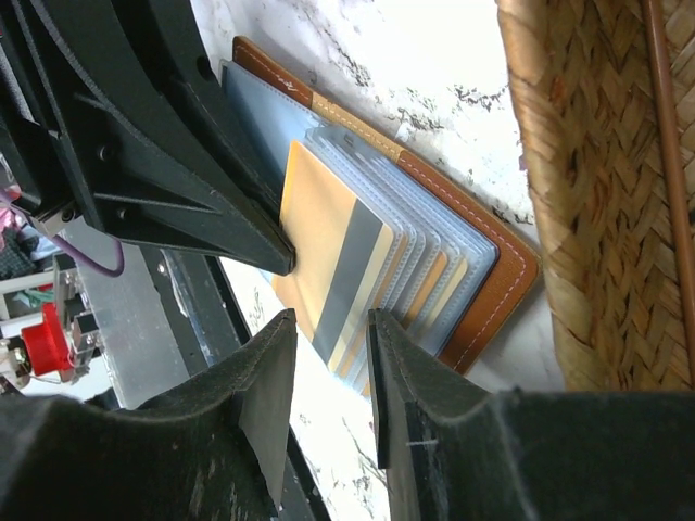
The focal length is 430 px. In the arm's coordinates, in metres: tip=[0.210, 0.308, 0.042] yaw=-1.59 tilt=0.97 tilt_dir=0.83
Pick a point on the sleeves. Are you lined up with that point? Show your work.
Sleeves: at (326, 250)
Where the gripper would land if it went straight down: (354, 311)
Gap right in the picture: about -0.012 m
Gap up in the picture: about 0.021 m
Picture right, in the arm's axes = (cos(yaw), sin(yaw)) = (cos(-1.59), sin(-1.59)) = (-0.019, -1.000)
Picture up, in the arm's axes = (-sin(yaw), cos(yaw)) = (1.000, -0.019)
Move = gap right * picture right + gap up * picture up = -0.012 * (-0.019, -1.000) + 0.021 * (1.000, -0.019) = (0.021, 0.012) m
Goal = tip + move = (0.210, 0.308) + (0.021, 0.012) = (0.231, 0.320) m
Length of the move = sqrt(0.021^2 + 0.012^2) = 0.024 m
Lined up (within 0.02 m)? 0.024 >= 0.02, so no
